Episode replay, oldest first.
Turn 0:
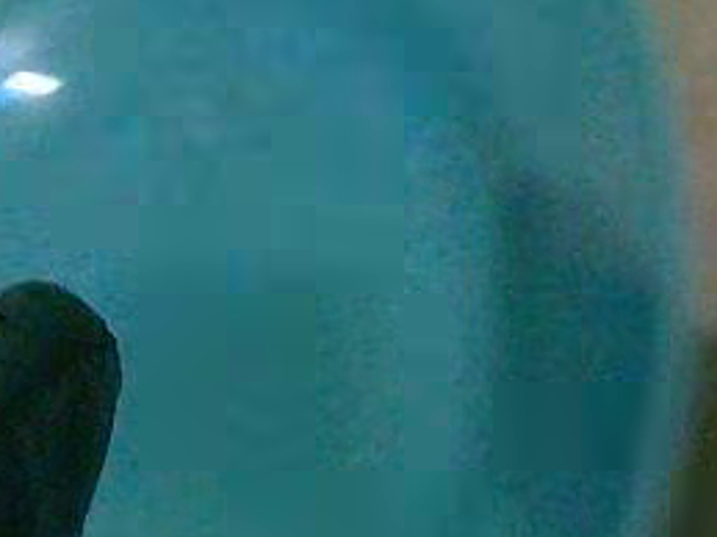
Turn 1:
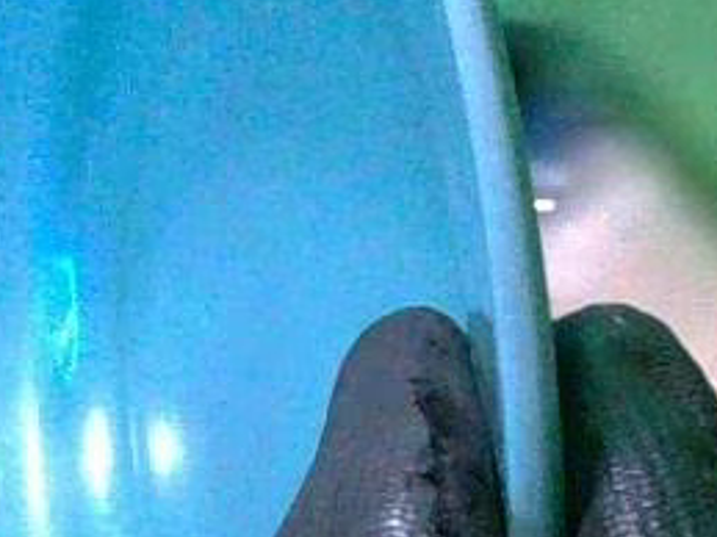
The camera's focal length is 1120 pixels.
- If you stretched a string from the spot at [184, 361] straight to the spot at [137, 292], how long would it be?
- 2.1cm
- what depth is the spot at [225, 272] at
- 17.3cm
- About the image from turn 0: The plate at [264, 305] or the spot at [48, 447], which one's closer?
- the spot at [48, 447]
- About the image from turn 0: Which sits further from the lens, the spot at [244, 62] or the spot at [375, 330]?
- the spot at [244, 62]
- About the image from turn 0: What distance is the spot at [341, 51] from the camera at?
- 18.8cm
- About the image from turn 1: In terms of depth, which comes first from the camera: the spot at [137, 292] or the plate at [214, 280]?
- the plate at [214, 280]
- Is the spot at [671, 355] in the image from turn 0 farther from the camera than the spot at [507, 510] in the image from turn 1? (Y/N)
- Y
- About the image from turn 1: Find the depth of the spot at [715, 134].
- 39.9cm
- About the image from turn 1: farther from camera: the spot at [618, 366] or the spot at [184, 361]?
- the spot at [184, 361]
